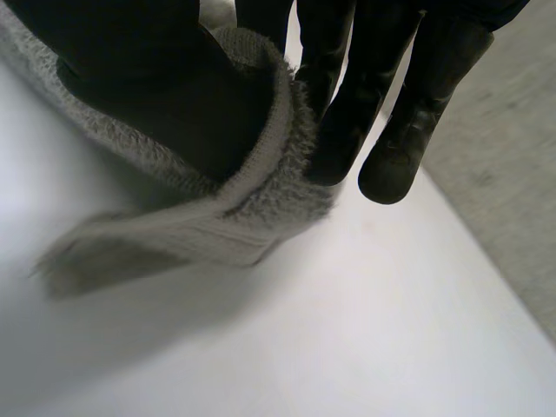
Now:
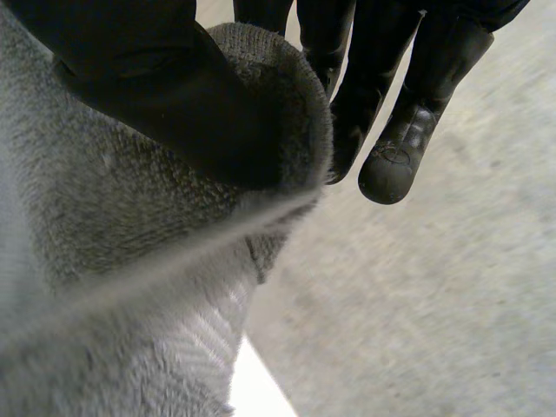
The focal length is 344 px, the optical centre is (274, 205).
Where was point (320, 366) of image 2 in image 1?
out of view
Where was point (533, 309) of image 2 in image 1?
out of view
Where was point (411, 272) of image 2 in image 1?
out of view
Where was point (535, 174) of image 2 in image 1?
out of view
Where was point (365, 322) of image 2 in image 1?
out of view
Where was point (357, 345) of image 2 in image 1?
out of view
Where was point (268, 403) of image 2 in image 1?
out of view
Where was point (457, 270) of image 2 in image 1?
out of view
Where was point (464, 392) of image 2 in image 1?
out of view
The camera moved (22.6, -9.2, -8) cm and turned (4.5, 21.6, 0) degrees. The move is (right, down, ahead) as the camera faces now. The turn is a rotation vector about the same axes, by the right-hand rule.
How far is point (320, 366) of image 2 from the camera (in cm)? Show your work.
Match in image 1: out of view, so can't triangulate
Depth ≈ 70.4 cm
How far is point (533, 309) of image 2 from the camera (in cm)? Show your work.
Match in image 1: out of view, so can't triangulate
Depth ≈ 58.9 cm
